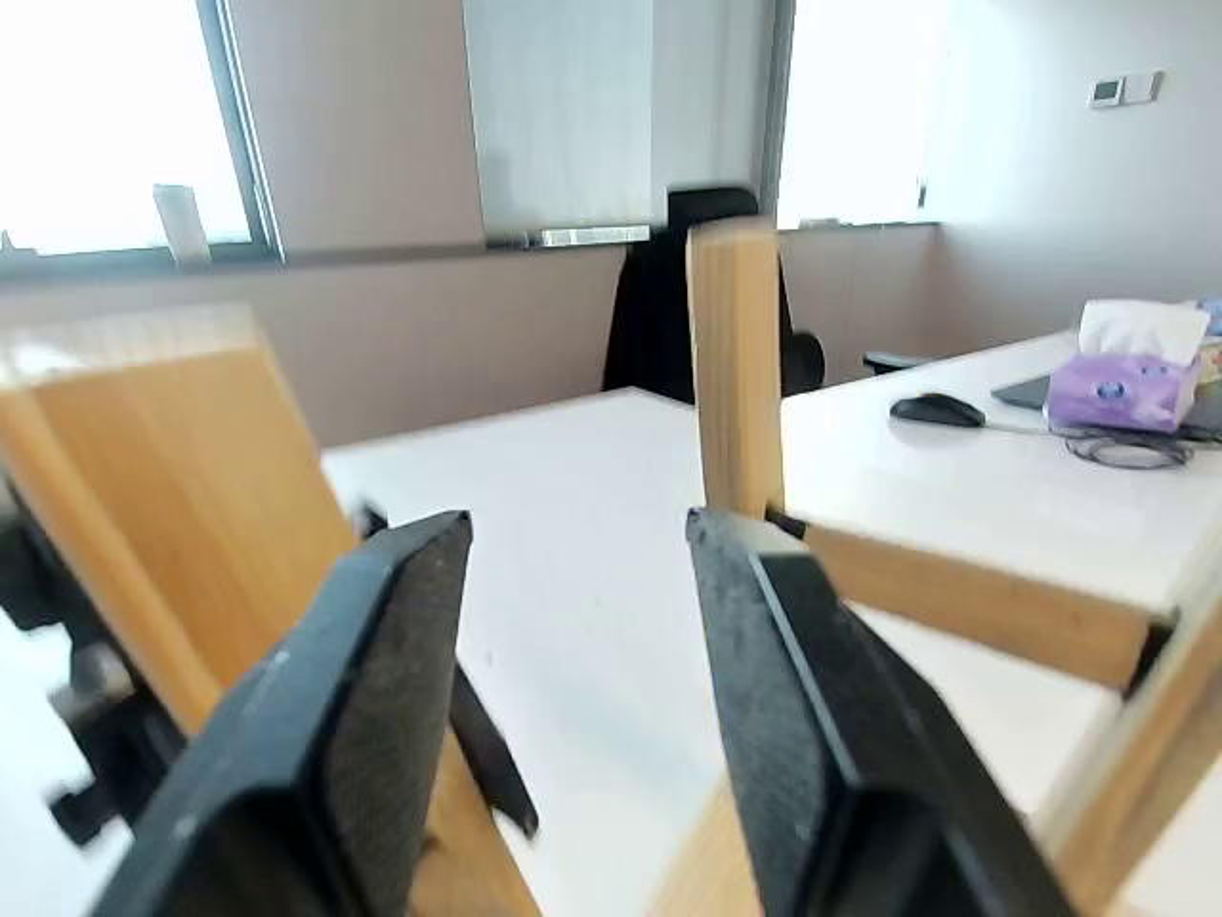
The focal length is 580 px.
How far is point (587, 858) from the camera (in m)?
0.235
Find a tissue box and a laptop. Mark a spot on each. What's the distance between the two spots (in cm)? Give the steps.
Tissue box: at (1100, 390), depth ~ 62.2 cm
Laptop: at (1203, 425), depth ~ 57.9 cm
Offset in the image plane ~ 8.4 cm
Depth offset = 62.2 - 57.9 = 4.3 cm
Total distance = sqrt(offset in the image plane**2 + depth offset**2) = sqrt(8.4**2 + 4.3**2) = 9.4 cm
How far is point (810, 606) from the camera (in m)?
0.066
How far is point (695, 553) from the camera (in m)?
0.095
